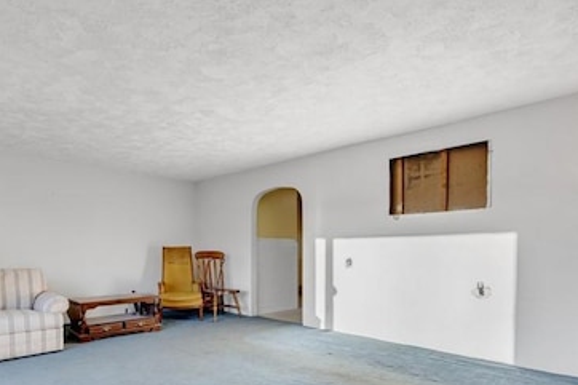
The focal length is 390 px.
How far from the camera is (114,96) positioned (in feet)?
11.0

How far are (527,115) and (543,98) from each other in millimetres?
197

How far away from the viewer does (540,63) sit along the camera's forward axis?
3217 millimetres

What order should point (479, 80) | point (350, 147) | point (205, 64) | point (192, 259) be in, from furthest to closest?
point (192, 259), point (350, 147), point (479, 80), point (205, 64)

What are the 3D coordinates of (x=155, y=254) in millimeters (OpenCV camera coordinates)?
(-2379, 1114, 6528)

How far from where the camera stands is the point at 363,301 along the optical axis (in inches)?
198

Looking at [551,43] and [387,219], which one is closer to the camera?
[551,43]

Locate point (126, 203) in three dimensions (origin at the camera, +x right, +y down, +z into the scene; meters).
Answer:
(-2.73, 0.21, 6.22)

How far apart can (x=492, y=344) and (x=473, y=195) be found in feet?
4.97

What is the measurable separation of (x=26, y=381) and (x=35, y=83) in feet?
8.04

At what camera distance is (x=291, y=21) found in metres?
2.44

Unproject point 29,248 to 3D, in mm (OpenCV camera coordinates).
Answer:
(-3652, 782, 4981)

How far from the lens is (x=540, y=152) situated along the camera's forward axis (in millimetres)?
3998

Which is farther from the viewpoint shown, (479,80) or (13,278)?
(13,278)

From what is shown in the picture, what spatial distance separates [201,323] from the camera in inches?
220

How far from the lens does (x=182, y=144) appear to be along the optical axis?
4.85m

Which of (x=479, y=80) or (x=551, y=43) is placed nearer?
(x=551, y=43)

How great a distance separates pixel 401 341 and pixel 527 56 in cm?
310

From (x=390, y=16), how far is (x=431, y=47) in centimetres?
53

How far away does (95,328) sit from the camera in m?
4.42

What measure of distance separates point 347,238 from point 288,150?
141 cm

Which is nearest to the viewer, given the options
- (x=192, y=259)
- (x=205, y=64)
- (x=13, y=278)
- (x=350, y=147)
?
(x=205, y=64)

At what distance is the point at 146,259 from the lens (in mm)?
6375
